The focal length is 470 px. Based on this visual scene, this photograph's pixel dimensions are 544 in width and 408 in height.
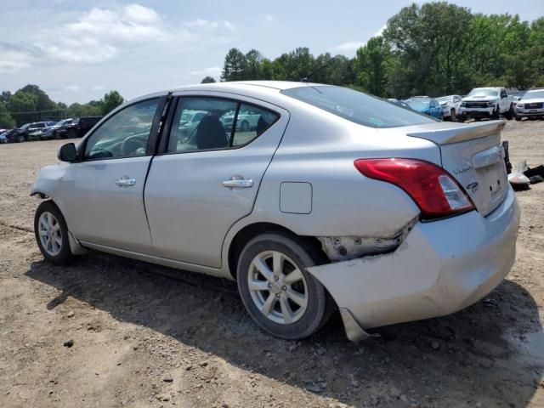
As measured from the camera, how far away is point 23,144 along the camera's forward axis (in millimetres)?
36875

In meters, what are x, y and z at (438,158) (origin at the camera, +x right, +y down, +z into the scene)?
(0.87, -0.24, 2.45)

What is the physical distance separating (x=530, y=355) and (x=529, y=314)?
565 millimetres

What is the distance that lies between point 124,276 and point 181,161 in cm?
155

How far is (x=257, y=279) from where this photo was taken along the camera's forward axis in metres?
3.09

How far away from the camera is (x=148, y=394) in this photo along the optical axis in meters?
2.62

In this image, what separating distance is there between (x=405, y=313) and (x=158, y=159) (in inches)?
83.0

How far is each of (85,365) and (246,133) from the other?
1.82 m

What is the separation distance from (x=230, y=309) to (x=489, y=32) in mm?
89560

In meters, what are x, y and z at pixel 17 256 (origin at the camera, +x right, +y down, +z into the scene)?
(-2.80, 0.58, 5.13)

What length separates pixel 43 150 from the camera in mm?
26797

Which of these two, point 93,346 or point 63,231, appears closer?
point 93,346

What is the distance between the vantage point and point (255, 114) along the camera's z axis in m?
3.13

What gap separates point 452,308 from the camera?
2459 mm

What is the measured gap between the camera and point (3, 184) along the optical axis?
438 inches

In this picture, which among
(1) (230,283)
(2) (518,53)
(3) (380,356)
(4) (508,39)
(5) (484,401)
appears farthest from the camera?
(4) (508,39)

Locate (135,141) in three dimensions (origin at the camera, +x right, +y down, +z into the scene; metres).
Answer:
(-1.13, -0.52, 3.85)

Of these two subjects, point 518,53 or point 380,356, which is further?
point 518,53

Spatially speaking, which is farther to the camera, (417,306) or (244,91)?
(244,91)

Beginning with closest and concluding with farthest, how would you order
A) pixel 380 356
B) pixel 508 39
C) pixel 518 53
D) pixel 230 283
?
pixel 380 356 → pixel 230 283 → pixel 518 53 → pixel 508 39

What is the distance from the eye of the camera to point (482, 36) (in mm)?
79125

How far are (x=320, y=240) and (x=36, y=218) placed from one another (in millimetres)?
3420

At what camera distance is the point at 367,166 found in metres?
2.51
